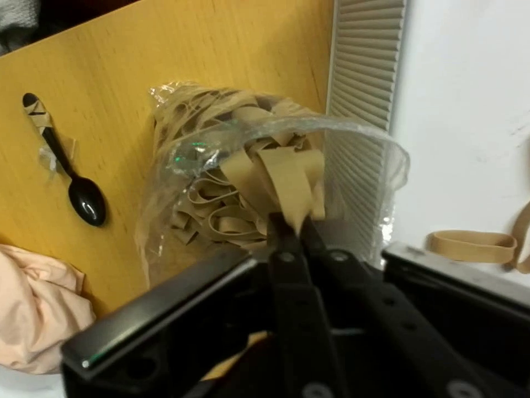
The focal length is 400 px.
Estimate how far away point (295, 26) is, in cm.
38.0
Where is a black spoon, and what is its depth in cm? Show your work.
Pixel: (86, 197)
Endpoints: (35, 95), (100, 225)
Apparent size = sqrt((100 - 35)^2 + (225 - 95)^2) = 145 px
Actual size ≈ 15.2 cm
Distance from the camera = focal length * actual size / apparent size = 400 * 15.2 / 145 = 41.9 cm
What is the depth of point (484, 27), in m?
0.241
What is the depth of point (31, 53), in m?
0.409
